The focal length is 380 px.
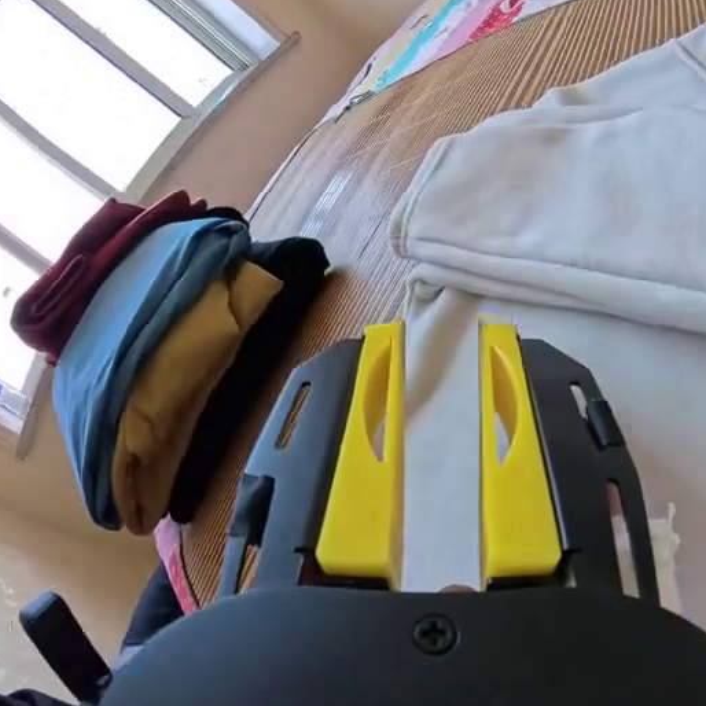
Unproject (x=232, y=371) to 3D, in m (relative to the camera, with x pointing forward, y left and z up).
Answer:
(0.368, 0.116, -0.018)

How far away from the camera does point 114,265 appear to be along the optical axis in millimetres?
472

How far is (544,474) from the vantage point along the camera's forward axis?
0.224 ft

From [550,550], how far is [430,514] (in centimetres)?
13.8

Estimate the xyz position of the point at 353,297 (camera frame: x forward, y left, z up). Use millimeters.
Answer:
(362, 0, 52)

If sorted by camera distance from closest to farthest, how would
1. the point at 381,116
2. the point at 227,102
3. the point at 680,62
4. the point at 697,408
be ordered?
the point at 697,408 < the point at 680,62 < the point at 381,116 < the point at 227,102

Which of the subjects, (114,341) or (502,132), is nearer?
(502,132)

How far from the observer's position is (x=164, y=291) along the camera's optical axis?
1.095 feet

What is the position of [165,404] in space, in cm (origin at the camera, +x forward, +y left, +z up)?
(32.7, 16.8, -4.6)

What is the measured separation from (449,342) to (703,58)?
0.901 ft

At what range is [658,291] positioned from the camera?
12.4 cm

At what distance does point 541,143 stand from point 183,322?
320 millimetres

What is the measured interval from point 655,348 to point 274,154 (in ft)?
5.154

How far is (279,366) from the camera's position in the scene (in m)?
0.393

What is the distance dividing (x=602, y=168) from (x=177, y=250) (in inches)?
13.91

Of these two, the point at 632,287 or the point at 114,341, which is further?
the point at 114,341

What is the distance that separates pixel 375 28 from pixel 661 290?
1803 millimetres

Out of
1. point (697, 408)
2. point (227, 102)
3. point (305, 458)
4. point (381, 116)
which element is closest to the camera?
point (305, 458)

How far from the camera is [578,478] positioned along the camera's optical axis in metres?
0.065

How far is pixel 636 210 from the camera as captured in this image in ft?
0.468

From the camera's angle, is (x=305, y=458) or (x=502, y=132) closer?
(x=305, y=458)

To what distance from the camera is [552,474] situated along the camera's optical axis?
0.221 ft

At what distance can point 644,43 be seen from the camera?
222 mm
